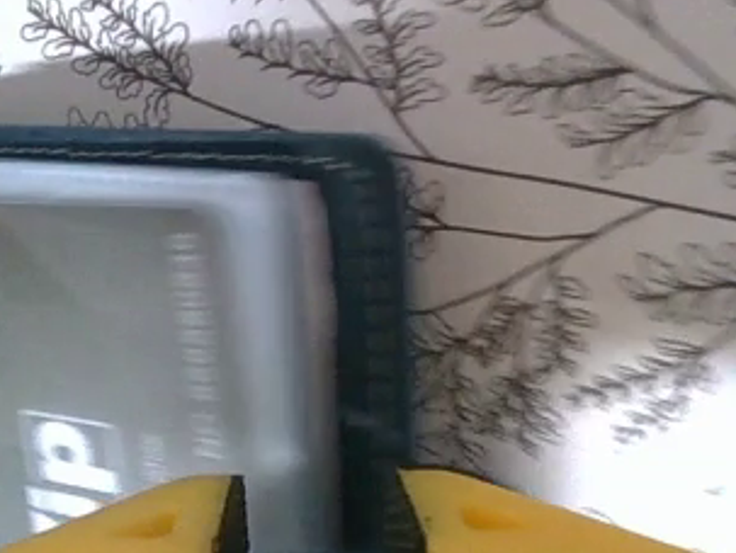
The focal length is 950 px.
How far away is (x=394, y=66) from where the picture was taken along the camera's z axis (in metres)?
0.115

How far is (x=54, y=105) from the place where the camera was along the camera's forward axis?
0.126 metres

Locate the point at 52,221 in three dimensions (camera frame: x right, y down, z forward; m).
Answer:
(-0.044, -0.008, 0.130)

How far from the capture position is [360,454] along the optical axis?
0.132m

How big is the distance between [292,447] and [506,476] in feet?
0.093

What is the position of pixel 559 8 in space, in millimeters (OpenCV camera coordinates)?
(22, -31, 109)

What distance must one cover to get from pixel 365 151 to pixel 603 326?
0.118 feet

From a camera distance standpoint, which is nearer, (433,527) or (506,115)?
(433,527)

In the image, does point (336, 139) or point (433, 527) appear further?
point (336, 139)

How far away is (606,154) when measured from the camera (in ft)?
0.371

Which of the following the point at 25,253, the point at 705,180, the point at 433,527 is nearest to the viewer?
the point at 433,527

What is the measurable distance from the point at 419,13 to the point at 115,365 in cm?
6.5

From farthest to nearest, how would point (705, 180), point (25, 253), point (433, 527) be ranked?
point (25, 253) > point (705, 180) > point (433, 527)

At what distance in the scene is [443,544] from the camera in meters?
0.077

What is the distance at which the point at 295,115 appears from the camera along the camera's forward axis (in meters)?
0.119

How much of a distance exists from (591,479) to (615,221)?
0.111 feet

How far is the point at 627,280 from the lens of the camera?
117mm

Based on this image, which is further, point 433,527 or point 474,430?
point 474,430

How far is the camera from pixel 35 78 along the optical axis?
0.125 meters

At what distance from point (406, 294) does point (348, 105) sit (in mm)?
25

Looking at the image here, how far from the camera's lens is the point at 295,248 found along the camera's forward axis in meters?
0.124

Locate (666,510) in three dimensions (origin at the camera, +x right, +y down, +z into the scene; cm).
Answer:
(3.7, 2.9, 12.5)
